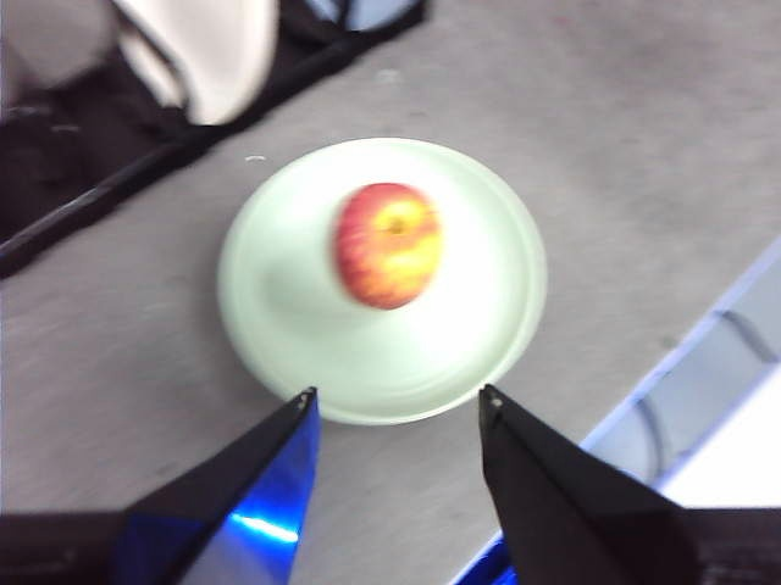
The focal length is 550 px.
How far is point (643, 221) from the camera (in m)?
0.402
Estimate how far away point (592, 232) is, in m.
0.397
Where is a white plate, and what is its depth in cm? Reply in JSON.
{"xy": [405, 365], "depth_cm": 34.9}
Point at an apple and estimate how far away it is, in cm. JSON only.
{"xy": [388, 230], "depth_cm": 32.2}
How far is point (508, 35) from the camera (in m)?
0.473
